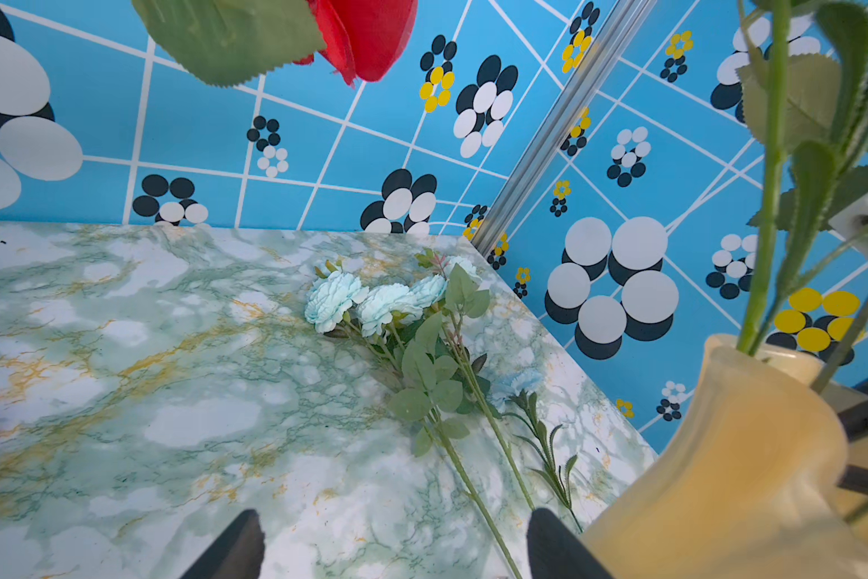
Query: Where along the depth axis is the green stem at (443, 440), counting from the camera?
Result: About 38.1 cm.
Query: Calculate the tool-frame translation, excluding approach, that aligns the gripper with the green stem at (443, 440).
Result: 5.6 cm to the right and 18.9 cm down.
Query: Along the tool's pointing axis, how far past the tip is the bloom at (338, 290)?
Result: About 31.8 cm.
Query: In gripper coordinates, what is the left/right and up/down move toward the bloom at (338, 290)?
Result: 5.4 cm to the left and 7.4 cm down.
